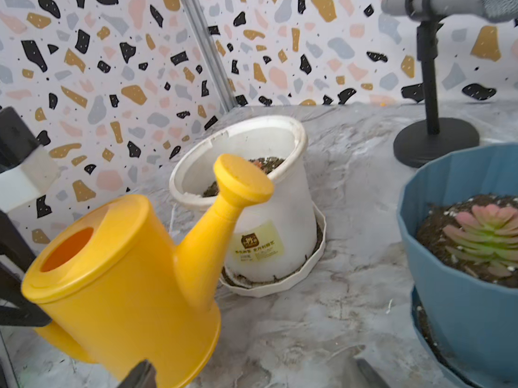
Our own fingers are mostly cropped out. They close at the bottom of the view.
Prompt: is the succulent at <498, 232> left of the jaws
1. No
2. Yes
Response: 1

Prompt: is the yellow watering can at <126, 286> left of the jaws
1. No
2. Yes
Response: 2

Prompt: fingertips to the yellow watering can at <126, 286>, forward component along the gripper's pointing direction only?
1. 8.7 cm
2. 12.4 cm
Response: 1

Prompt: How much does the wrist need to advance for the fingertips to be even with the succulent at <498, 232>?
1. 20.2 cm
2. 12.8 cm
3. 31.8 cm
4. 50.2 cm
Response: 2

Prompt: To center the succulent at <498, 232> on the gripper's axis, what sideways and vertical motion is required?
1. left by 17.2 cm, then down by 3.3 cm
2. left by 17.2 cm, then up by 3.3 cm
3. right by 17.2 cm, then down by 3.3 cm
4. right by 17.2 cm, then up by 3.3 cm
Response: 3

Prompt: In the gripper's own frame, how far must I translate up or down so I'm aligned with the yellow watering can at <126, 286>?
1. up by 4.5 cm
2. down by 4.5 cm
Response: 2

